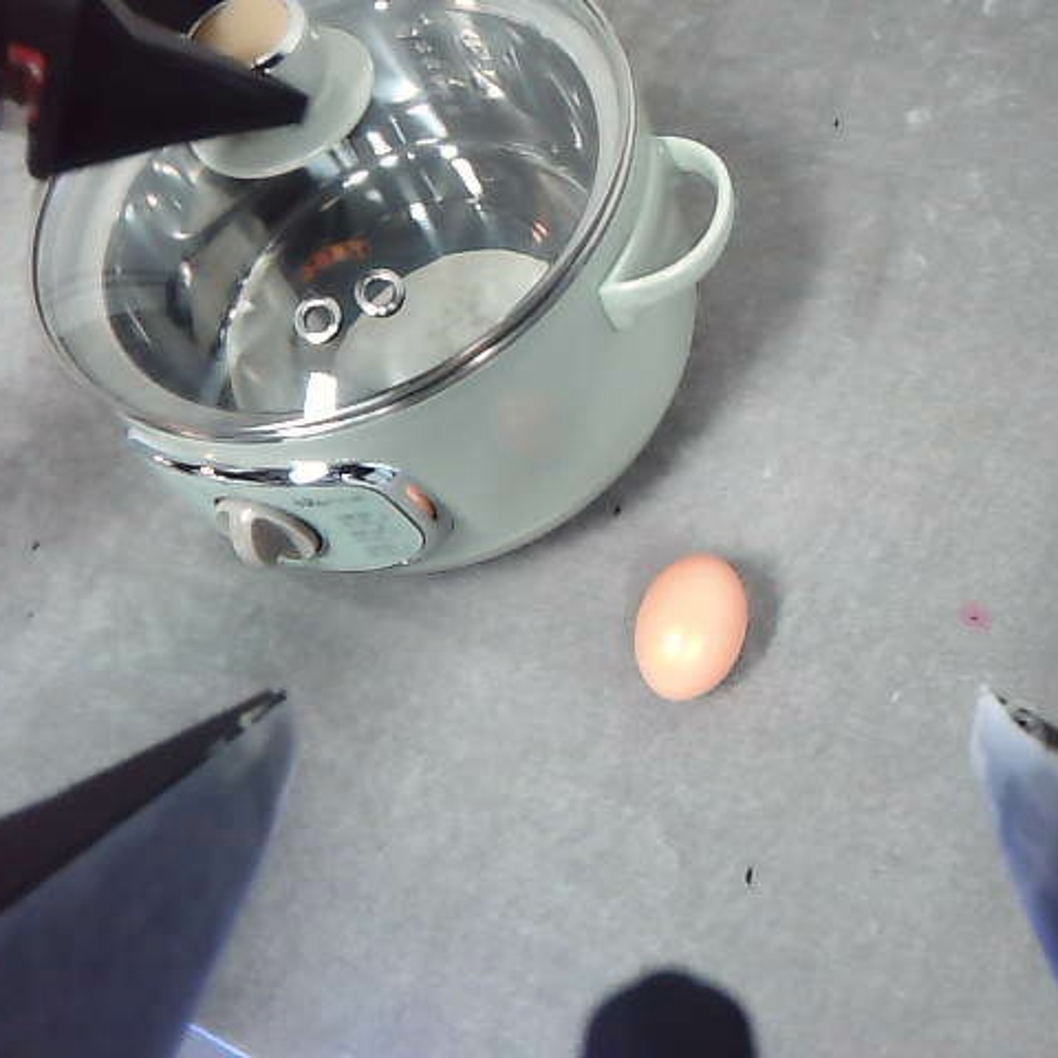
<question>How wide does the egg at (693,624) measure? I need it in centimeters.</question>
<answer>~4.2 cm</answer>
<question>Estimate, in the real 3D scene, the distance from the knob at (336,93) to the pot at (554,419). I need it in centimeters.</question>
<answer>~13.3 cm</answer>
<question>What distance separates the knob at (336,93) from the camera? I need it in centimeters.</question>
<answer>~34.2 cm</answer>
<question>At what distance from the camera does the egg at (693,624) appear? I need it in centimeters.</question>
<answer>~37.8 cm</answer>
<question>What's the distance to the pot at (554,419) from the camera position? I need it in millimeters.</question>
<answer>~367 mm</answer>
